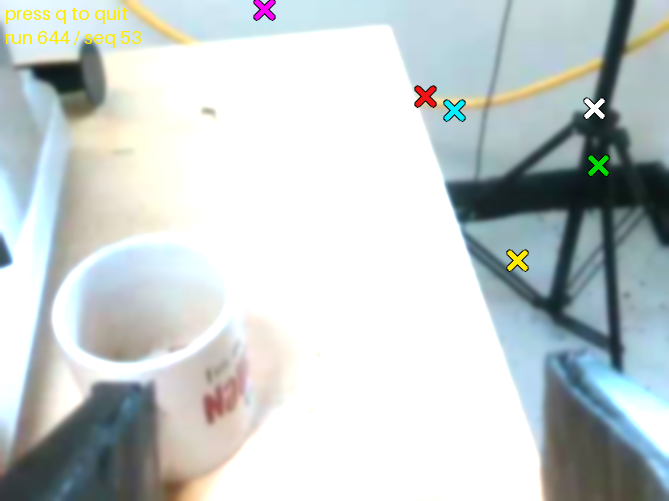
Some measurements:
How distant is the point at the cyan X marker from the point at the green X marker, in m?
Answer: 0.29
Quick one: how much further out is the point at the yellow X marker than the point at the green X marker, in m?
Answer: 0.37
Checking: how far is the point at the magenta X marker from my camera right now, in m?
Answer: 1.25
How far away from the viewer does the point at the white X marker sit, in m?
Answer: 1.17
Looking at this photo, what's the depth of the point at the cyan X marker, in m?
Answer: 1.46
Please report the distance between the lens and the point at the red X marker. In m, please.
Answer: 1.40
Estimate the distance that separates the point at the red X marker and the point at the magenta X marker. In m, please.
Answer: 0.31
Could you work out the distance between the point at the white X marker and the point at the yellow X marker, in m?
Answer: 0.51
